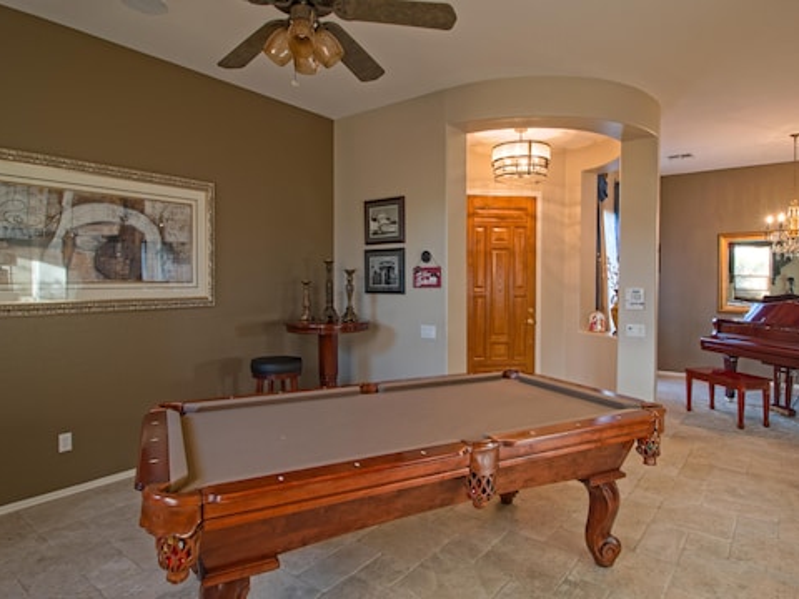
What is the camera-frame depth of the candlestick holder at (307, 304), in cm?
431.2
